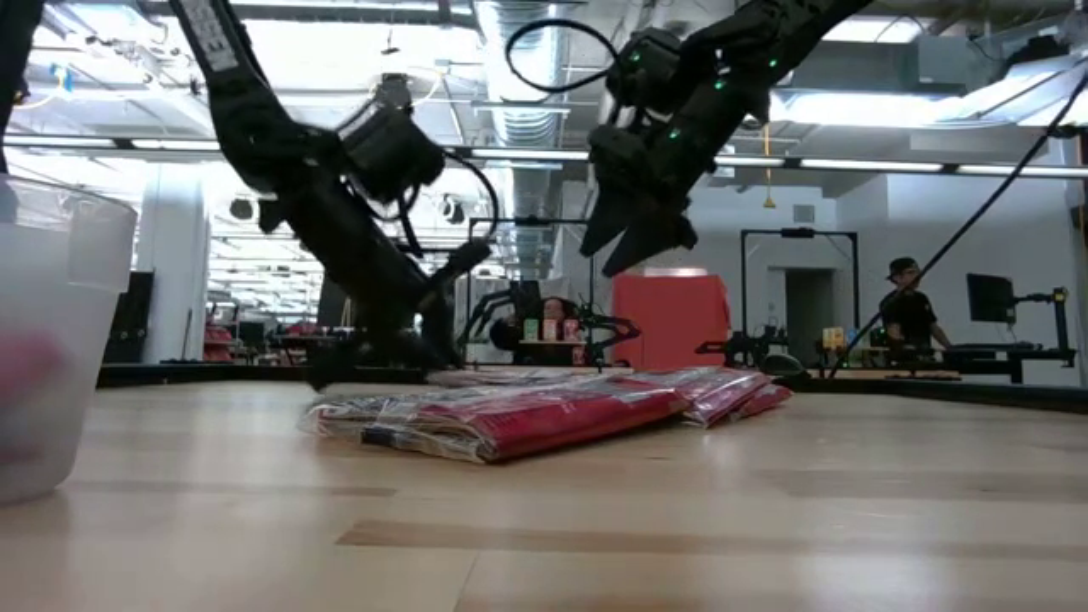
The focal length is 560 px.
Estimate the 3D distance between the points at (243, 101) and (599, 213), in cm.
29.6
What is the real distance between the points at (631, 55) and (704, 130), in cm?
10.7
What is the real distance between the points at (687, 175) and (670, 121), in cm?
5.4
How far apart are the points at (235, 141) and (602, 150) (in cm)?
28.0
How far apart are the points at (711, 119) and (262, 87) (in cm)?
37.2
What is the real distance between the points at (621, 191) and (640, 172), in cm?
4.2
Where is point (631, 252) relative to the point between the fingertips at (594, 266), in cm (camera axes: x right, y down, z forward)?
3.9, -1.5, 1.9
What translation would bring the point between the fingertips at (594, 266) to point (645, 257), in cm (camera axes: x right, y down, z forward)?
5.2, -1.0, 1.6
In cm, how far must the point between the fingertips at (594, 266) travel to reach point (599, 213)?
5.6
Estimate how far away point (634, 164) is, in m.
0.438
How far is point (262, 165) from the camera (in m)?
0.423
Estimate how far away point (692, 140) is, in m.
0.494
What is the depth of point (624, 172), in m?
0.470
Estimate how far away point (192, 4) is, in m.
0.425
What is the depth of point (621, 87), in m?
0.548
